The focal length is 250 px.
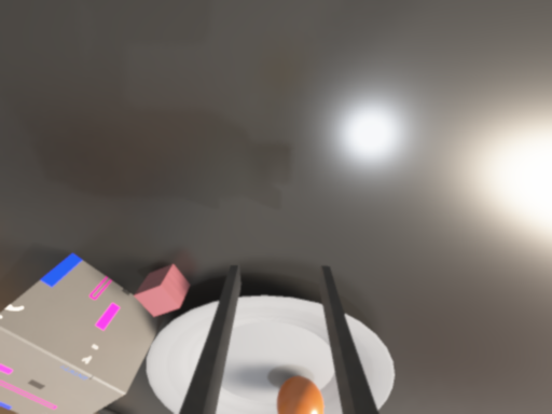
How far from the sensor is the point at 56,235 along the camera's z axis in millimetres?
173

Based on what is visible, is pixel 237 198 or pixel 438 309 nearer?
pixel 237 198

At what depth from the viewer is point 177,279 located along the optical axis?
17.9 centimetres

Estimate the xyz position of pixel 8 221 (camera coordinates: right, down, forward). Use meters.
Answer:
(-0.178, 0.010, 0.169)

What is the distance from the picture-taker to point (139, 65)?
0.413 feet

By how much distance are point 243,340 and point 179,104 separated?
0.183m

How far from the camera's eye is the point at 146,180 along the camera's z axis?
0.504 feet

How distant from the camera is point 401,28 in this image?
11.7 centimetres

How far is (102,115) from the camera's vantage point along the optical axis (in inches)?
5.41

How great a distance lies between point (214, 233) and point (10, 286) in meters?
0.171

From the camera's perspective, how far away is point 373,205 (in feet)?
0.515

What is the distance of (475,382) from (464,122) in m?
0.245

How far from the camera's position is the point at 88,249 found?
0.178 metres

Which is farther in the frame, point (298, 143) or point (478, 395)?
point (478, 395)

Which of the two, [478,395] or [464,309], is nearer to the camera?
[464,309]

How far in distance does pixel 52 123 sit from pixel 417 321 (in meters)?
0.279

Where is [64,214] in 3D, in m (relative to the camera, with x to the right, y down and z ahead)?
(-0.138, 0.005, 0.165)
